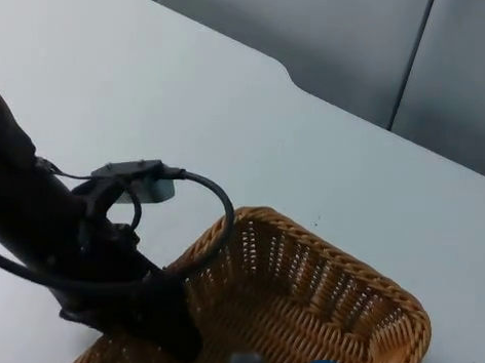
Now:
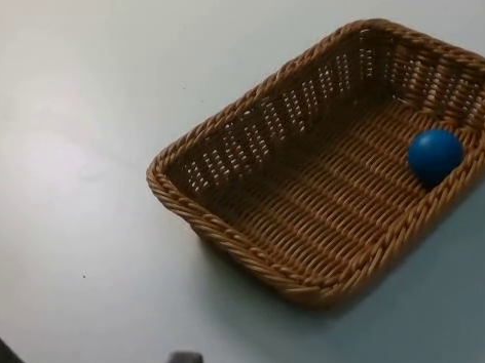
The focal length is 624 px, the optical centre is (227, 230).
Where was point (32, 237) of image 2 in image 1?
out of view
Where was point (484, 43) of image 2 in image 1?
[368, 204]
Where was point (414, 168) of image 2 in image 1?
out of view
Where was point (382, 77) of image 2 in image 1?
[267, 264]
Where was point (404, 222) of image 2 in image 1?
out of view
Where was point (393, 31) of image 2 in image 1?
[276, 225]
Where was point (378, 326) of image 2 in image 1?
out of view
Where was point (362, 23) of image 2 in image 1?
[244, 213]
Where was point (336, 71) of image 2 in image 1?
[218, 265]
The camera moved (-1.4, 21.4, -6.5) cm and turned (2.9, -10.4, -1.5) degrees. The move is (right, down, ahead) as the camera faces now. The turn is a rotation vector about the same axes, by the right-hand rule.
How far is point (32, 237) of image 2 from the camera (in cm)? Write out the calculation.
Same point in image 1: out of view, so can't triangulate
Estimated depth ≈ 54.3 cm
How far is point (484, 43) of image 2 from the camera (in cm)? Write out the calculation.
Same point in image 1: (368, 204)
Lens distortion: small
With the camera's turn undone = (368, 204) rotated by (-2.9, 10.4, 1.5) degrees = (494, 241)
Shift in y = 241 - 43 = 198 px
Pixels from centre = 241 - 230 = 11 px
Depth = (focal length × move down - pixels from centre × move ahead) / shift = (624 × 21.4 - 11 × (-6.5)) / 198 = (13353.6 - (-71.5)) / 198 = 13425.1 / 198 = 67.8 cm
